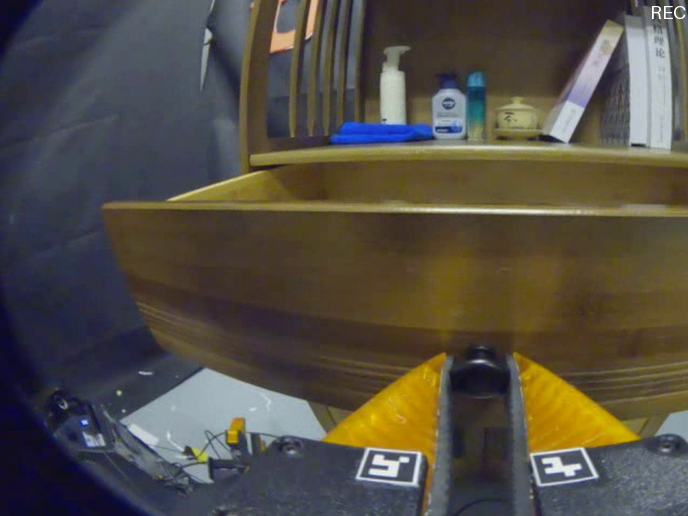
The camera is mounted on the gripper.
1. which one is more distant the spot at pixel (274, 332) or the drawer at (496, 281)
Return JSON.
{"result": "spot at pixel (274, 332)"}
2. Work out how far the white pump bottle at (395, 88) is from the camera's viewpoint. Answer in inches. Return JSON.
{"result_in": 20.9}
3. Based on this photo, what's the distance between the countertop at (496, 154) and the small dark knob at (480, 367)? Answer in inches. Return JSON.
{"result_in": 8.9}
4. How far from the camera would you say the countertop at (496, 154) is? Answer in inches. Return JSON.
{"result_in": 10.6}
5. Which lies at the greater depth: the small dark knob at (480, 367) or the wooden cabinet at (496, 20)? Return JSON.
{"result": "wooden cabinet"}
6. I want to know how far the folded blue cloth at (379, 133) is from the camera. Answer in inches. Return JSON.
{"result_in": 20.0}
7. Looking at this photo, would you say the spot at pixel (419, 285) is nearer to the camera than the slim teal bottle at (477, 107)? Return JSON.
{"result": true}
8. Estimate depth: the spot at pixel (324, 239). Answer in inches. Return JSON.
{"result_in": 6.0}
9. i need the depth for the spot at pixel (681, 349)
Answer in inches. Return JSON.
{"result_in": 4.1}
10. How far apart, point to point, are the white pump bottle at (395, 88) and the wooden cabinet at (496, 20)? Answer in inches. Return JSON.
{"result_in": 10.3}
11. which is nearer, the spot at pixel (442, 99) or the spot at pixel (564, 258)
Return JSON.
{"result": "spot at pixel (564, 258)"}
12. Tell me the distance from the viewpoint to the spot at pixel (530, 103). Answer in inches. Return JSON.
{"result_in": 19.7}
